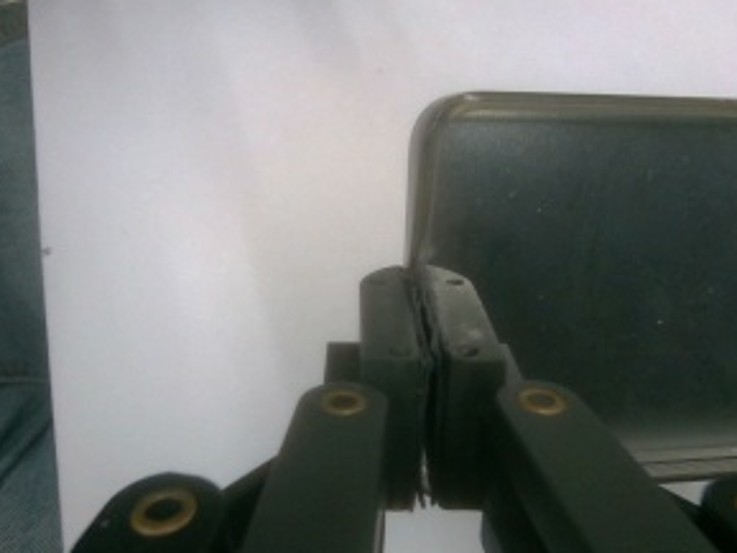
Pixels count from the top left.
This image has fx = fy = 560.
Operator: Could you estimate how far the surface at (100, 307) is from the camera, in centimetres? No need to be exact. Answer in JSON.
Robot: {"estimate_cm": 19}
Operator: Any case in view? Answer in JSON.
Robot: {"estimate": true}
